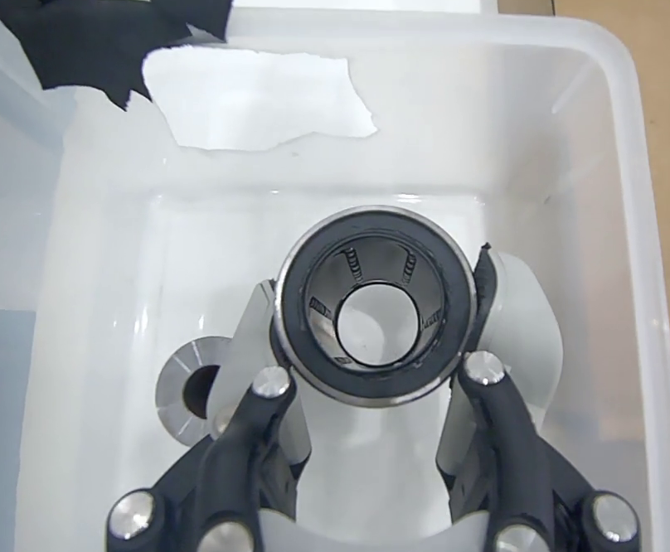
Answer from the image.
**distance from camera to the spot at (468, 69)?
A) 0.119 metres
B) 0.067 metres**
A

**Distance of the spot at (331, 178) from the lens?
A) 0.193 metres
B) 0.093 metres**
A

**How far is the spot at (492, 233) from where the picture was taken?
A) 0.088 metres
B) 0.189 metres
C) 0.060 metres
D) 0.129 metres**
B

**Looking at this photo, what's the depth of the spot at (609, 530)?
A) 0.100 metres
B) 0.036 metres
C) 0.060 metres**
C

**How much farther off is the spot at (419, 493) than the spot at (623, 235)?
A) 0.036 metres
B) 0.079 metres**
B

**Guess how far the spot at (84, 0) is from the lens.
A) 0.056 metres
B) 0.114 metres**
B

